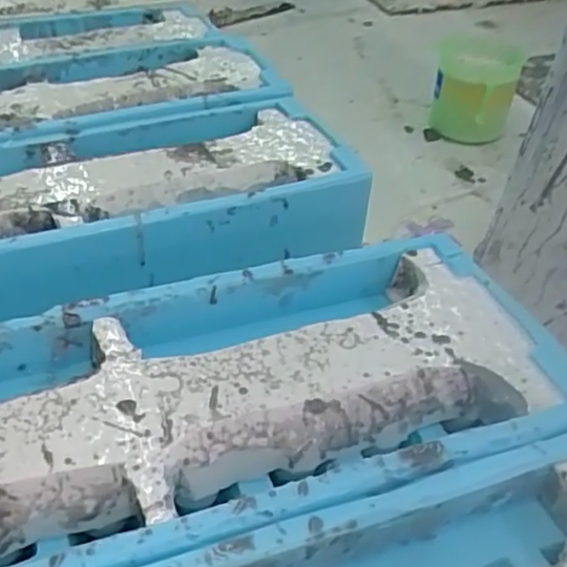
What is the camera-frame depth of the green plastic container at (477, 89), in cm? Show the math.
Opposite edges: (483, 36), (467, 144)
True span across the view ~ 12.9 cm
Span in pixels = sqrt((483 - 467)**2 + (144 - 36)**2) = 109 px
Focal length ~ 660 px
Depth = focal length * true span / span in pixels = 660 * 12.9 / 109 = 78.1 cm
